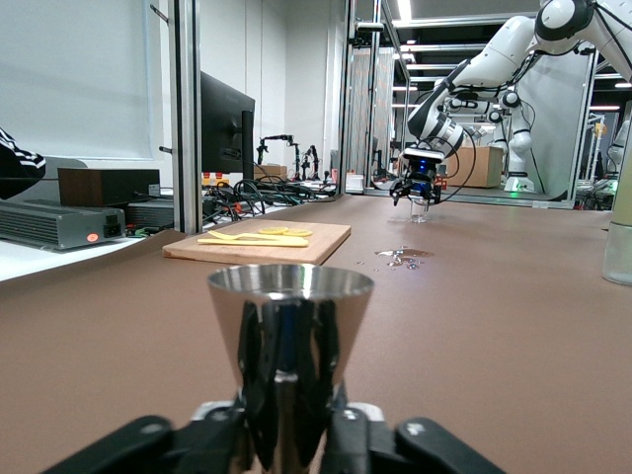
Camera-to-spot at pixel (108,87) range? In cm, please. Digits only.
273.8
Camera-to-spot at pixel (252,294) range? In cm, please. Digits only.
9.7
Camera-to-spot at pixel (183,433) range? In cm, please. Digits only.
11.5
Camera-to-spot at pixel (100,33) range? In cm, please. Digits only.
265.2
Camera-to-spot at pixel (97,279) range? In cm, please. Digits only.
46.6
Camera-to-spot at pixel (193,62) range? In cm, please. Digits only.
66.1
